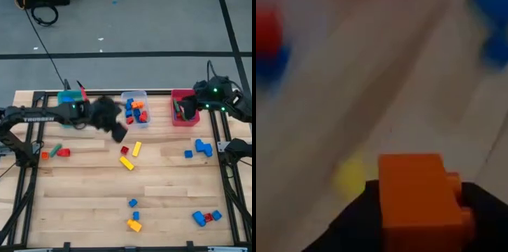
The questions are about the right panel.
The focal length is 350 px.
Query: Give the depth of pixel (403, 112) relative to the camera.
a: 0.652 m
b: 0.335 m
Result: b
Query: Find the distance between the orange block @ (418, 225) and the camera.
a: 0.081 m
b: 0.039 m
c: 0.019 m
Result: a
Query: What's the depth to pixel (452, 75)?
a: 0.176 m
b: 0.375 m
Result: b
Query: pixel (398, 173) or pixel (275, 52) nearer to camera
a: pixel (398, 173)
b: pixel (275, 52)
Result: a
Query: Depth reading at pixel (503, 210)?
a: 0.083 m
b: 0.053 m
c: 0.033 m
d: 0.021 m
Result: a
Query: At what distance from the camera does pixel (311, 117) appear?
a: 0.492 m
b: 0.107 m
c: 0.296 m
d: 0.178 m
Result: c
